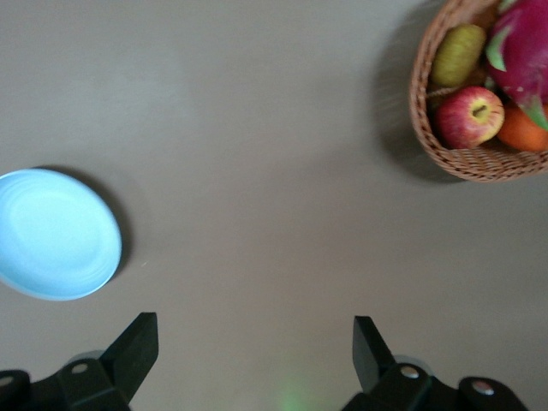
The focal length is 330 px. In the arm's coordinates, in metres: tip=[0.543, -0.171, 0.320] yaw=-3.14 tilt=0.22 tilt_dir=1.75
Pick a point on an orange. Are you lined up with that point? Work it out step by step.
Orange: pixel (520, 133)
Going straight down, the gripper lands at: (259, 184)
Error right in the image ~ 0.318 m
Error up in the image ~ 0.071 m
Image right, in the arm's axes = (cos(yaw), sin(yaw)) = (cos(-3.14), sin(-3.14)) = (-1.000, -0.002)
Image up, in the arm's axes = (-sin(yaw), cos(yaw)) = (0.002, -1.000)
Move = error right * image right + error up * image up = 0.318 * (-1.000, -0.002) + 0.071 * (0.002, -1.000) = (-0.318, -0.072) m
Goal = tip + move = (0.543, -0.171) + (-0.318, -0.072) = (0.225, -0.243) m
Length of the move = sqrt((-0.318)**2 + (-0.072)**2) = 0.326 m
Lined up (within 0.02 m)? 0.326 >= 0.02, so no
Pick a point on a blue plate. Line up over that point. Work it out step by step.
Blue plate: pixel (60, 231)
Going straight down, the gripper lands at: (259, 184)
Error right in the image ~ -0.292 m
Error up in the image ~ -0.061 m
Image right, in the arm's axes = (cos(yaw), sin(yaw)) = (cos(-3.14), sin(-3.14)) = (-1.000, -0.002)
Image up, in the arm's axes = (-sin(yaw), cos(yaw)) = (0.002, -1.000)
Move = error right * image right + error up * image up = -0.292 * (-1.000, -0.002) + (-0.061) * (0.002, -1.000) = (0.292, 0.062) m
Goal = tip + move = (0.543, -0.171) + (0.292, 0.062) = (0.835, -0.109) m
Length of the move = sqrt(0.292**2 + 0.062**2) = 0.299 m
Lined up before the move (within 0.02 m)? 0.299 >= 0.02, so no
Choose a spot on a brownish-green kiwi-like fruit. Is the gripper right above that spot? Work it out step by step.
Brownish-green kiwi-like fruit: pixel (461, 47)
Going straight down, the gripper lands at: (259, 184)
Error right in the image ~ 0.227 m
Error up in the image ~ 0.166 m
Image right, in the arm's axes = (cos(yaw), sin(yaw)) = (cos(-3.14), sin(-3.14)) = (-1.000, -0.002)
Image up, in the arm's axes = (-sin(yaw), cos(yaw)) = (0.002, -1.000)
Move = error right * image right + error up * image up = 0.227 * (-1.000, -0.002) + 0.166 * (0.002, -1.000) = (-0.227, -0.166) m
Goal = tip + move = (0.543, -0.171) + (-0.227, -0.166) = (0.316, -0.337) m
Length of the move = sqrt((-0.227)**2 + (-0.166)**2) = 0.281 m
Lined up (within 0.02 m)? 0.281 >= 0.02, so no
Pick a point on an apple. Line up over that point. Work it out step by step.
Apple: pixel (468, 119)
Going straight down, the gripper lands at: (259, 184)
Error right in the image ~ 0.243 m
Error up in the image ~ 0.089 m
Image right, in the arm's axes = (cos(yaw), sin(yaw)) = (cos(-3.14), sin(-3.14)) = (-1.000, -0.002)
Image up, in the arm's axes = (-sin(yaw), cos(yaw)) = (0.002, -1.000)
Move = error right * image right + error up * image up = 0.243 * (-1.000, -0.002) + 0.089 * (0.002, -1.000) = (-0.243, -0.089) m
Goal = tip + move = (0.543, -0.171) + (-0.243, -0.089) = (0.300, -0.260) m
Length of the move = sqrt((-0.243)**2 + (-0.089)**2) = 0.259 m
Lined up before the move (within 0.02 m)? 0.259 >= 0.02, so no
